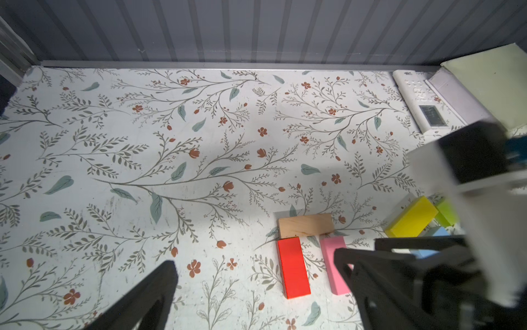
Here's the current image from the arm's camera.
- What's the range from the camera to the yellow block @ 418,214?
- The camera is 274 millimetres from the yellow block @ 418,214.
- Tell me the sideways offset of the yellow block @ 418,214 relative to the end effector.
- It's 230 millimetres right.
- How close are the fingertips to the pink block @ 326,242, distance-wise?
- About 175 millimetres.
- Tell me the gap between the fingertips and the plain tan block @ 300,226.
- Something like 162 millimetres.
- What forward distance along the gripper's axis separates the fingertips from the red block @ 289,248?
- Around 101 millimetres to go.
